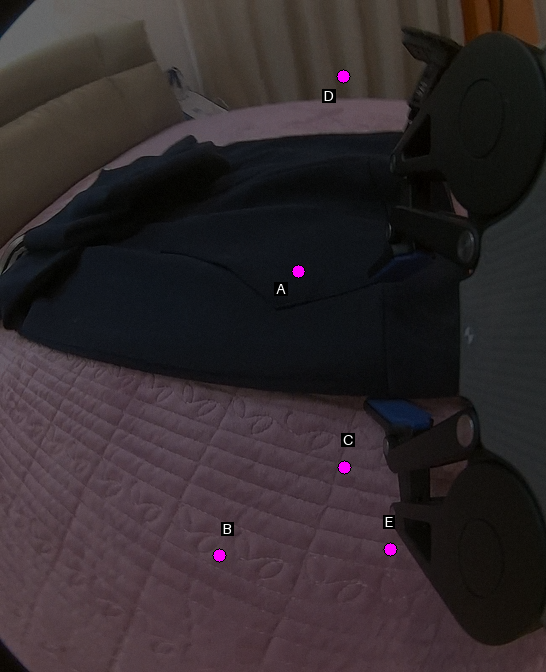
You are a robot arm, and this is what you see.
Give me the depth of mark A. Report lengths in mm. 210 mm
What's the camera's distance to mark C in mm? 136 mm
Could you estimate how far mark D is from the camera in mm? 1104 mm
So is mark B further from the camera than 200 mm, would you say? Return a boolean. false
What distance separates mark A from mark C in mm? 129 mm
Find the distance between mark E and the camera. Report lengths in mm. 107 mm
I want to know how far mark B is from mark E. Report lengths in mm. 74 mm
